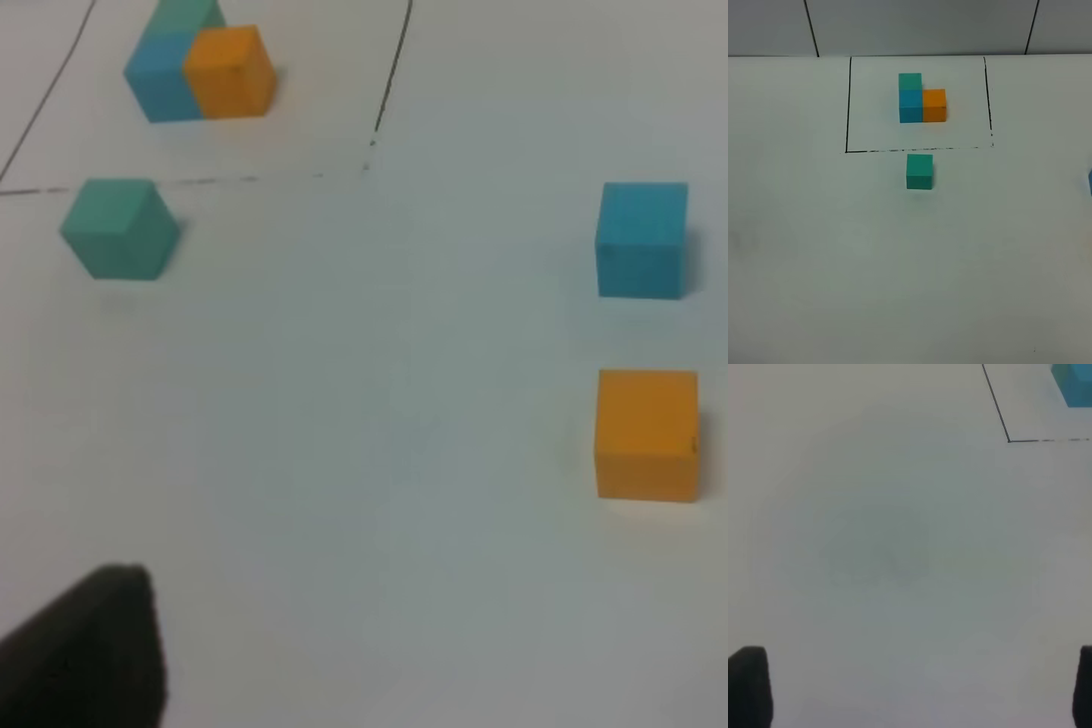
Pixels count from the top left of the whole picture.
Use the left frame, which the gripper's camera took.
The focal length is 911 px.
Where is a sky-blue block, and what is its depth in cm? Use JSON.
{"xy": [642, 239], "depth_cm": 40.7}
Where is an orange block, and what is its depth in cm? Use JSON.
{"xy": [648, 434], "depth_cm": 35.2}
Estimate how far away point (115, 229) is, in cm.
46.4
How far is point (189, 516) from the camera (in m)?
0.402
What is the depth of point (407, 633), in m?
0.353
